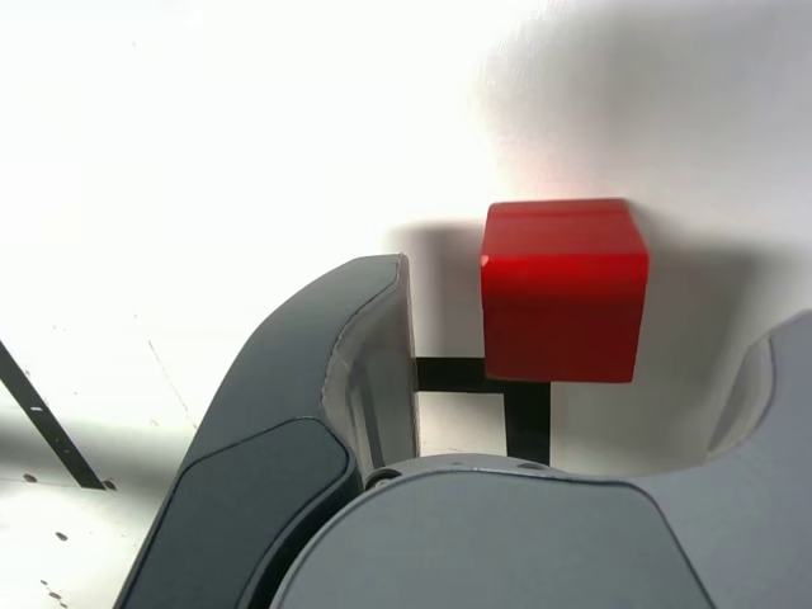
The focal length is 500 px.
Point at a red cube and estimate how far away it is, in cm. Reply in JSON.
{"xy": [563, 291], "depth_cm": 12.4}
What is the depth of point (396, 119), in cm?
15.0
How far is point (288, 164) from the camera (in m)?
0.17
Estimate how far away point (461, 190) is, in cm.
15.8
